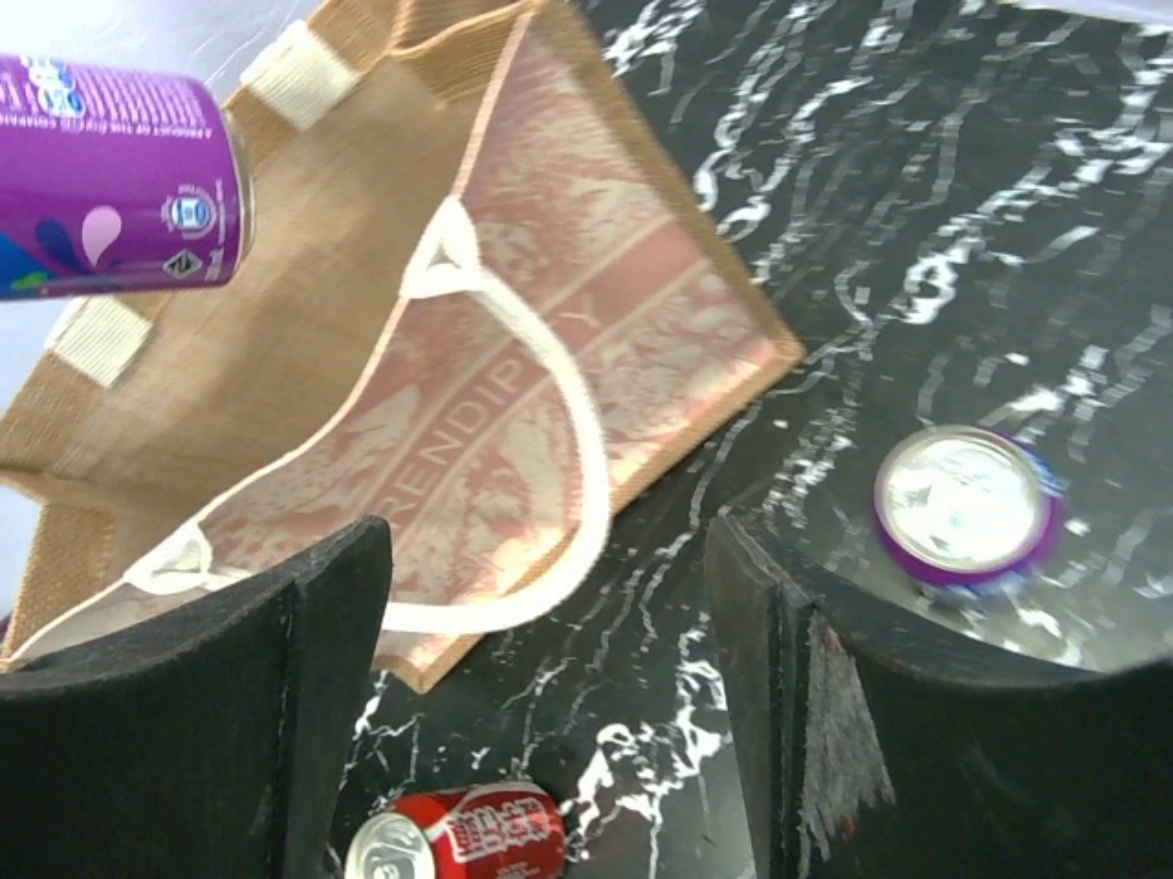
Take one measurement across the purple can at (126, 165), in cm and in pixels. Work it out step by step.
Real size: about 6.2 cm
Endpoints: (126, 72), (126, 290)
Apparent size = 290 - 72 = 218 px
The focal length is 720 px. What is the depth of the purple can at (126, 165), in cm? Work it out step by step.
Depth = focal length * real size / apparent size = 720 * 6.2 / 218 = 20.5 cm
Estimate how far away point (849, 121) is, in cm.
45.9
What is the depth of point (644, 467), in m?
0.452
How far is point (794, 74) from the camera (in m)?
0.490
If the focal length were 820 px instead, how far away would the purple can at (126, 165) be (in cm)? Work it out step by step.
Depth = focal length * real size / apparent size = 820 * 6.2 / 218 = 23.3 cm
